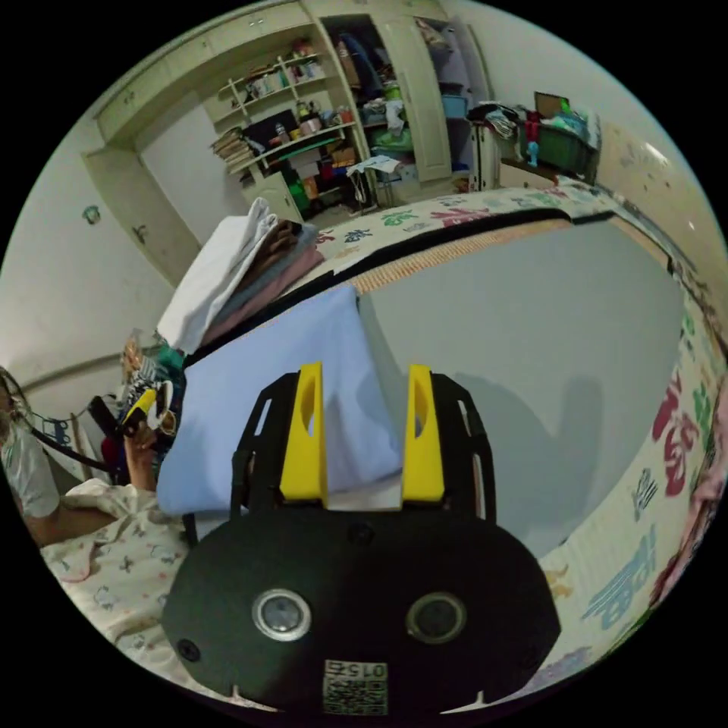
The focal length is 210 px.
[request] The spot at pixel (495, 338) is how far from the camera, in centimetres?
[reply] 37.3 centimetres
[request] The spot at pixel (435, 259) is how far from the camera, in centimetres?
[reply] 55.2 centimetres
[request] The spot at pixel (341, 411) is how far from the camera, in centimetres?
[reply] 33.0 centimetres
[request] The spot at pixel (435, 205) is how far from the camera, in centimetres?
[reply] 81.8 centimetres
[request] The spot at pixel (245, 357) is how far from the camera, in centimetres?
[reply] 46.6 centimetres
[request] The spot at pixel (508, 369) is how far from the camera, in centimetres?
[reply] 33.4 centimetres
